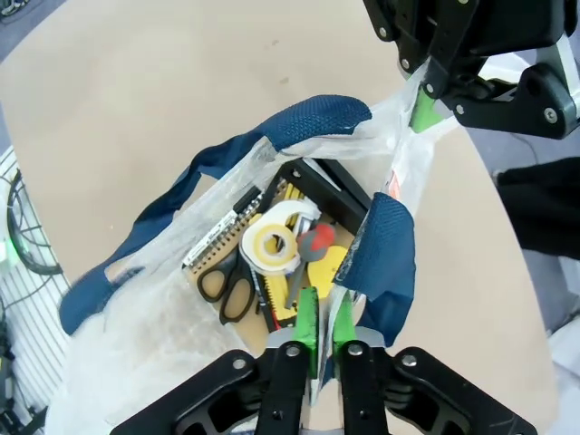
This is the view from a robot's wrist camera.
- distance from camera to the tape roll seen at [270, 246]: 345 mm.
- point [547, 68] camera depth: 69 mm.
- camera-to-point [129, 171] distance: 393 mm.
